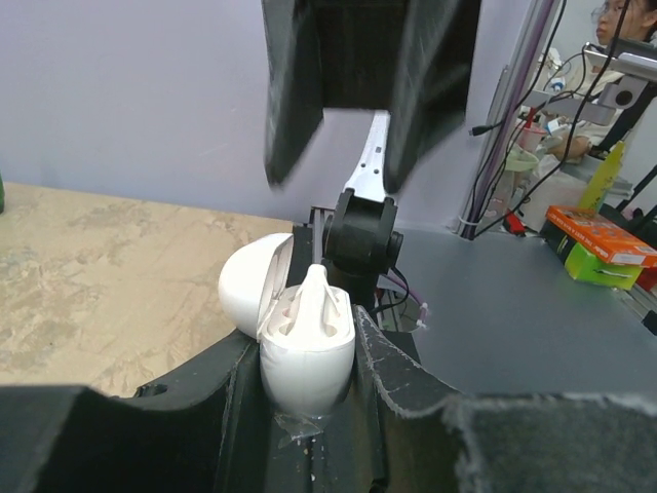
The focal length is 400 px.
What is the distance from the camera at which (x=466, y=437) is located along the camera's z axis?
0.03 metres

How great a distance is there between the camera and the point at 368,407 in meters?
0.06

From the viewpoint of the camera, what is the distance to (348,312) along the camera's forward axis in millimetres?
116

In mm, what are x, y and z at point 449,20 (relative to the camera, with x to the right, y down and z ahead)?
(43, -86, 149)

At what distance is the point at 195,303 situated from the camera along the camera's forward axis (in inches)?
19.23

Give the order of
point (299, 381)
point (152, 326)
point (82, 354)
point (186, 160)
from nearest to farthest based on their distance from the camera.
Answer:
point (299, 381), point (82, 354), point (152, 326), point (186, 160)

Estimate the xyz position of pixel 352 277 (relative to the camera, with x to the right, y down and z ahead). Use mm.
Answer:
(21, 33, 472)

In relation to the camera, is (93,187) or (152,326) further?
(93,187)

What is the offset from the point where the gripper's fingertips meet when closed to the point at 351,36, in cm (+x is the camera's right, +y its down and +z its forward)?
(1.6, -12.5, 4.0)

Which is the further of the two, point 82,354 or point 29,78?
point 29,78

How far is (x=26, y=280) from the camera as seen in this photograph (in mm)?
470

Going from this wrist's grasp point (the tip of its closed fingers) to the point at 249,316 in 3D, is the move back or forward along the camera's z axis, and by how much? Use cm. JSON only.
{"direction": "back", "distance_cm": 4.9}

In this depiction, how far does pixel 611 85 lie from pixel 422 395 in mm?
769

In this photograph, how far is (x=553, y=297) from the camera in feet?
2.08

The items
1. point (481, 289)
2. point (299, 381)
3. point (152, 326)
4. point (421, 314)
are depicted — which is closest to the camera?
point (299, 381)

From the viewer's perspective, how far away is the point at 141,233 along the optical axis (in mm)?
605

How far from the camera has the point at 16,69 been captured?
0.64 metres

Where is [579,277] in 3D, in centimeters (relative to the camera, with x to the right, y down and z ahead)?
(42.5, 4.9, 69.0)

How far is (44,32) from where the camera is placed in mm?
613

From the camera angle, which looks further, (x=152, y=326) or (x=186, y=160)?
(x=186, y=160)

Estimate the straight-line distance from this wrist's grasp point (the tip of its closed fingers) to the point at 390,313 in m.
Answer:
0.39

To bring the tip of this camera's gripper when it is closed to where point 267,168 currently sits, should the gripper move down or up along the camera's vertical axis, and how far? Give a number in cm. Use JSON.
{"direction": "up", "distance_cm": 5.5}

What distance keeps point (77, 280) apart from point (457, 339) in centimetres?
47.6

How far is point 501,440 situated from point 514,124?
74.4 cm

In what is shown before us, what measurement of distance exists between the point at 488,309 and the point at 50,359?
1.735 ft

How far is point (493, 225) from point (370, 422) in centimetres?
74.9

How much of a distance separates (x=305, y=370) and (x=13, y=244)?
60.7 cm
